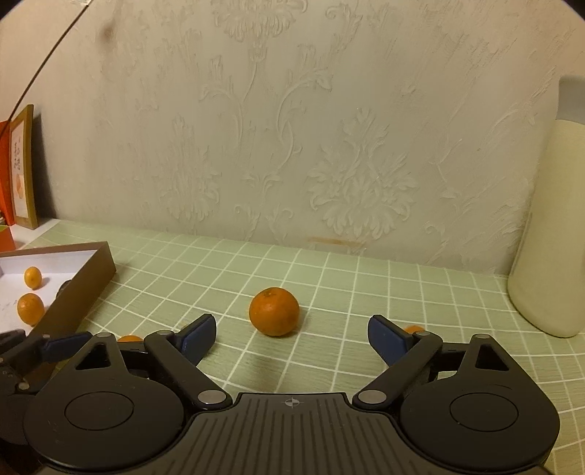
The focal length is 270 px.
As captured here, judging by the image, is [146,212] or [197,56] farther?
[146,212]

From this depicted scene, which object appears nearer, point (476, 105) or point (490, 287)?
point (476, 105)

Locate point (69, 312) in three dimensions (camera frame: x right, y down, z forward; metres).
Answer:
(-0.232, 0.062, 0.208)

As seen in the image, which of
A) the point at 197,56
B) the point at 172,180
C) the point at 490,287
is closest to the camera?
the point at 490,287

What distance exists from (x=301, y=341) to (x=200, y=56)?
38.1cm

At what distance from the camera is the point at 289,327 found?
223 millimetres

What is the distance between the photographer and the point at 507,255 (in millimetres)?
297

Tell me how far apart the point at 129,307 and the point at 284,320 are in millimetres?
177

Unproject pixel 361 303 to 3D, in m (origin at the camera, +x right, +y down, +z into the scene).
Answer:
(0.069, 0.051, 0.265)

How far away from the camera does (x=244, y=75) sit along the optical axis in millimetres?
296

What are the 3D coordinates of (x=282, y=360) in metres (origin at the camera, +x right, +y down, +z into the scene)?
(-0.009, 0.086, 0.207)

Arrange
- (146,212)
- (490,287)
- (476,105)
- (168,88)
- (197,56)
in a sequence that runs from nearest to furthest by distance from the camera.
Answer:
(476,105) < (490,287) < (197,56) < (168,88) < (146,212)

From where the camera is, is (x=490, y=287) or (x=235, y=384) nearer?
(x=235, y=384)

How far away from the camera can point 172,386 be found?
0.064 m

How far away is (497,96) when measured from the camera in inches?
8.50

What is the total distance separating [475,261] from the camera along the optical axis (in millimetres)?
319

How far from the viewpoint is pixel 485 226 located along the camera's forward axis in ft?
0.968

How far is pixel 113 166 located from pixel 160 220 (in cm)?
15.4

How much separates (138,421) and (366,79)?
13.49 inches

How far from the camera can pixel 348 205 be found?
1.126 feet

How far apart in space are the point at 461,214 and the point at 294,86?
263mm

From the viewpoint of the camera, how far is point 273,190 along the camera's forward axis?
364 millimetres

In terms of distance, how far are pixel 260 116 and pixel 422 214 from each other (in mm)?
241
